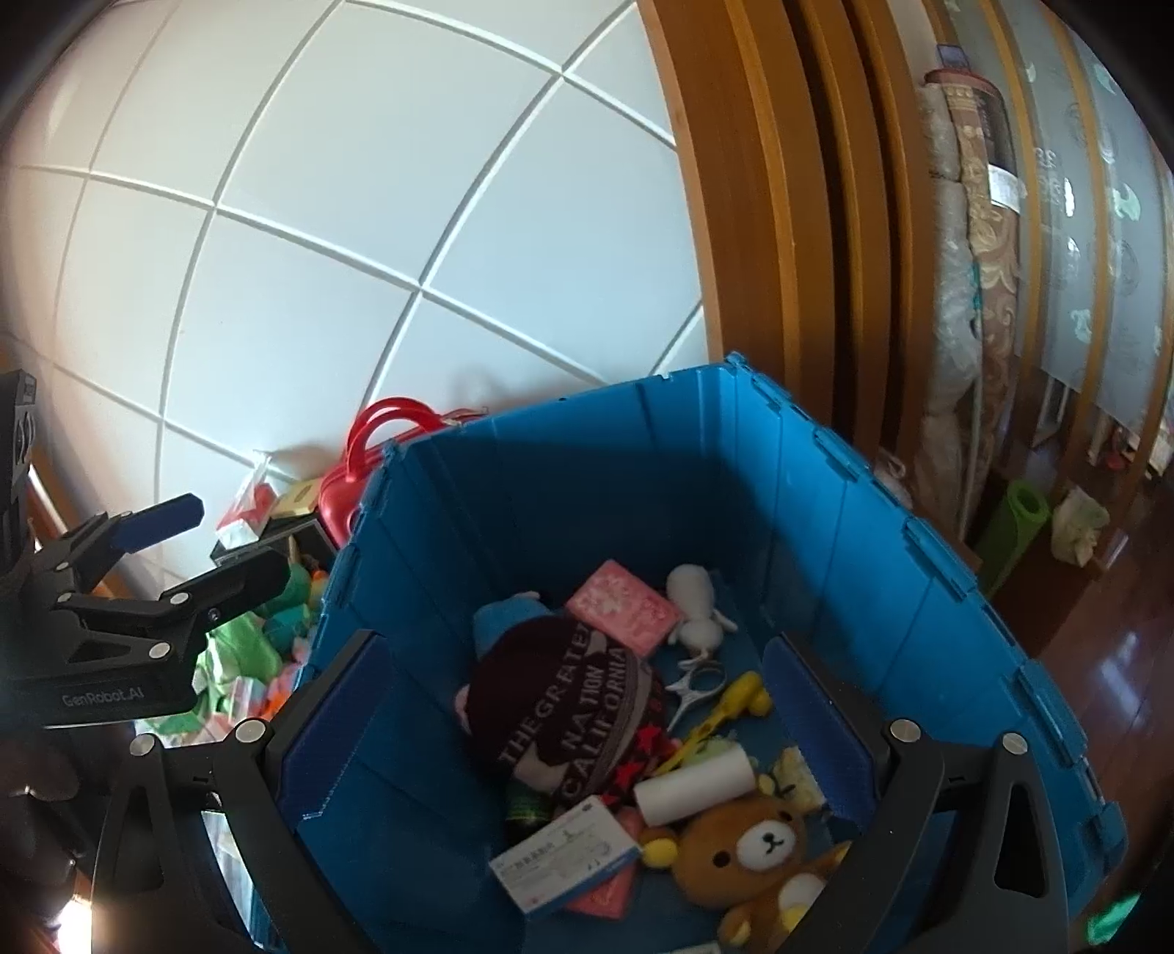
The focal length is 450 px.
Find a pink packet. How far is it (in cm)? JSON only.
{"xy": [613, 601], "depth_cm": 53.0}
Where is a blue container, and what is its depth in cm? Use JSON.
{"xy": [703, 465], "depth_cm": 53.3}
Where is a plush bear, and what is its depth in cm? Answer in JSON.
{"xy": [739, 859], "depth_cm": 25.0}
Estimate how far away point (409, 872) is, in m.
0.22
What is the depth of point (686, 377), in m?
0.48
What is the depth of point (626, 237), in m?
0.64
